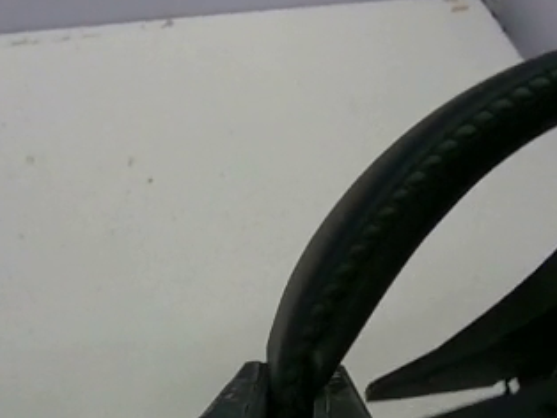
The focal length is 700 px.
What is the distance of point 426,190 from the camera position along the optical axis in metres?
0.114

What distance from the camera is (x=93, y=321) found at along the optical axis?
0.578 metres

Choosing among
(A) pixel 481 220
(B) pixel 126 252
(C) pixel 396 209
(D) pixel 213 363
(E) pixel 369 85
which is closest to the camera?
(C) pixel 396 209

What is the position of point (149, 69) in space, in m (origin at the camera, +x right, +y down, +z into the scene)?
(-0.133, -0.143, 0.755)

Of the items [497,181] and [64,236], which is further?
[497,181]

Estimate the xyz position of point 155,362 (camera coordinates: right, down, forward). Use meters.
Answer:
(-0.102, 0.127, 0.569)

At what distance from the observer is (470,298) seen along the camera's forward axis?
68.2cm

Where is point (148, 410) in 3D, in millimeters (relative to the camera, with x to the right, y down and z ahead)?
(-104, 160, 544)

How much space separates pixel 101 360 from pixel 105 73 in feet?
1.035

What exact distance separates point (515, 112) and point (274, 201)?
580mm

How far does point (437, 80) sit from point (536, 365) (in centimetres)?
61.2

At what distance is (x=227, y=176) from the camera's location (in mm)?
699

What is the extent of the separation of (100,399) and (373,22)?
0.580 meters

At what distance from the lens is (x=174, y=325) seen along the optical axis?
1.943 feet

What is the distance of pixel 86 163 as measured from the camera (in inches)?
26.27

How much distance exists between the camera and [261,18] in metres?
0.844

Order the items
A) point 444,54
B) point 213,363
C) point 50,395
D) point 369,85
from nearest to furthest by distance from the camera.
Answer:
1. point 50,395
2. point 213,363
3. point 369,85
4. point 444,54

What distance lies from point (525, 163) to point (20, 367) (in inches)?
23.24

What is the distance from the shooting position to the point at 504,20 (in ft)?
3.245

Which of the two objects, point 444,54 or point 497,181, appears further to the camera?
point 444,54

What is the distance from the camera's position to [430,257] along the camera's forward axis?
699mm

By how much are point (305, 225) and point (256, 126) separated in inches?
5.03

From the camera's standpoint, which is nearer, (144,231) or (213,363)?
(213,363)
